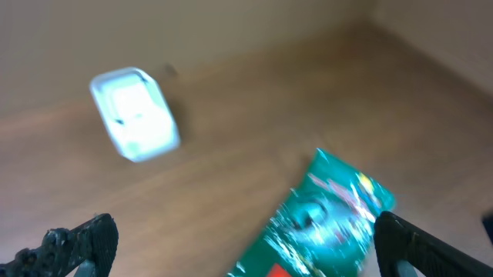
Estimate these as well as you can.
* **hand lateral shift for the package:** Right 93 millimetres.
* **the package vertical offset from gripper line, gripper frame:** Down 209 millimetres.
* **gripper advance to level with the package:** 179 millimetres.
